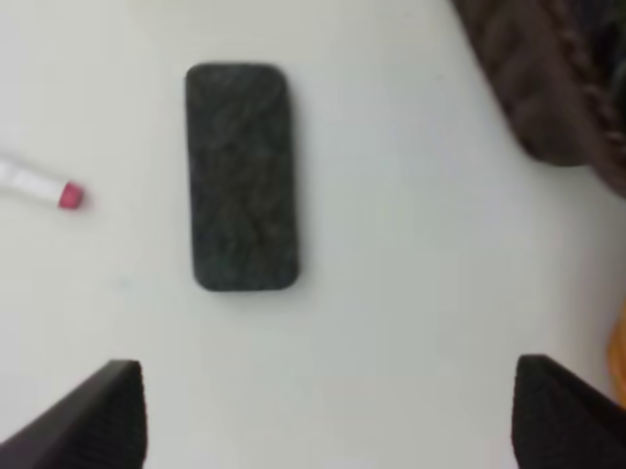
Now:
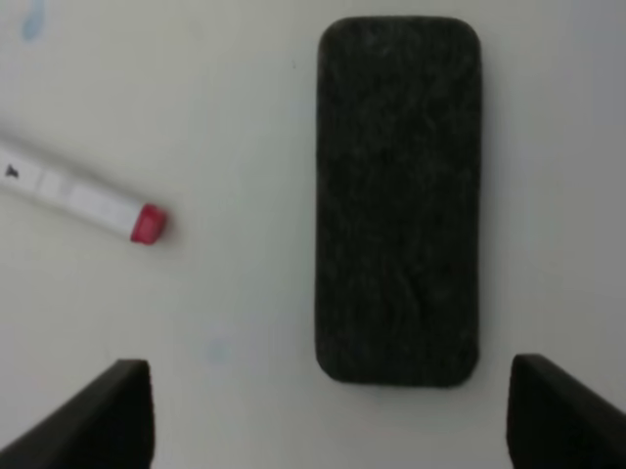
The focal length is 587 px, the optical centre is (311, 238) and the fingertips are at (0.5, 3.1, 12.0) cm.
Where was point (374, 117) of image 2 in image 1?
[222, 123]
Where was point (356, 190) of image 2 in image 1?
[214, 169]
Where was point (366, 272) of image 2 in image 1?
[223, 219]
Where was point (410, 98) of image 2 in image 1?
[245, 111]
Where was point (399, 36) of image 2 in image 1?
[235, 74]
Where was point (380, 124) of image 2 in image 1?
[226, 127]
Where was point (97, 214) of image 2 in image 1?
[33, 190]
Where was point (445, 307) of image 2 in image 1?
[276, 238]
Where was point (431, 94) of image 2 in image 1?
[259, 108]
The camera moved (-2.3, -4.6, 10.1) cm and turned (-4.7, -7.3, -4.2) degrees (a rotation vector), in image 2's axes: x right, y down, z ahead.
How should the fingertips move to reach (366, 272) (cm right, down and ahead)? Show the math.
Match in image 1: (223, 219)
Lens distortion: small
Corrected for the turn = (223, 219) rotated by (4.7, 7.3, 4.2) degrees = (301, 167)
Parallax in y = 167 - 272 = -105 px
Pixels from centre = 167 - 238 = -71 px
Depth = (focal length · move down - pixels from centre · move ahead) / parallax = (587 · (-4.6) - (-71) · 10.1) / (-105) = (-2700.2 - (-717.1)) / (-105) = -1983.1 / (-105) = 18.9 cm
Right of the camera = (x - centre x) · depth / focal length = (366 - 311) · 18.9 / 587 = 1.8 cm
Down from the camera = (y - centre y) · depth / focal length = (272 - 238) · 18.9 / 587 = 1.1 cm
Offset = (right, down, depth) - fingertips = (1.8, 1.1, 18.9) - (0.5, 3.1, 12.0) = (1.3, -2.0, 6.9) cm
Between the fingers? no
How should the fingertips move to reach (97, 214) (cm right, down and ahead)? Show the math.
Match in image 1: (33, 190)
Lens distortion: small
Corrected for the turn = (33, 190) rotated by (4.7, 7.3, 4.2) degrees = (123, 128)
Parallax in y = 128 - 214 = -86 px
Pixels from centre = 128 - 238 = -110 px
Depth = (focal length · move down - pixels from centre · move ahead) / parallax = (587 · (-4.6) - (-110) · 10.1) / (-86) = (-2700.2 - (-1111)) / (-86) = -1589.2 / (-86) = 18.5 cm
Right of the camera = (x - centre x) · depth / focal length = (97 - 311) · 18.5 / 587 = -6.7 cm
Down from the camera = (y - centre y) · depth / focal length = (214 - 238) · 18.5 / 587 = -0.8 cm
Offset = (right, down, depth) - fingertips = (-6.7, -0.8, 18.5) - (0.5, 3.1, 12.0) = (-7.2, -3.9, 6.5) cm
Between the fingers? no
